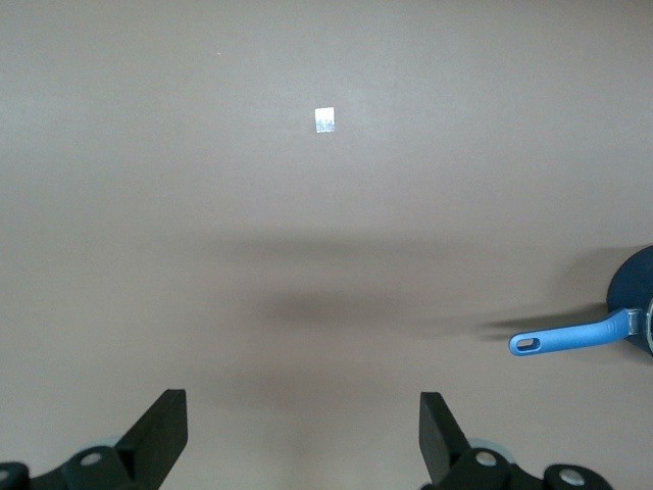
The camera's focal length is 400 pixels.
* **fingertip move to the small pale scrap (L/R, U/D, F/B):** Right: 0.3 cm / up: 20.1 cm / forward: 37.7 cm.
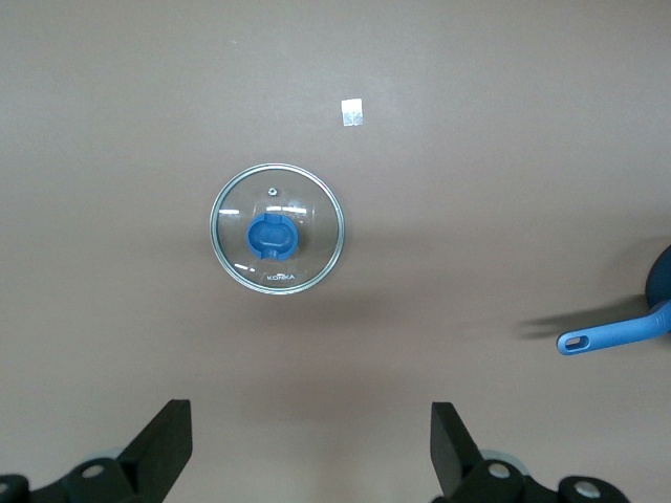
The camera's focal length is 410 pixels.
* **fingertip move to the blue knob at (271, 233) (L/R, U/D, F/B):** Left: 6.9 cm / up: 6.1 cm / forward: 31.5 cm.
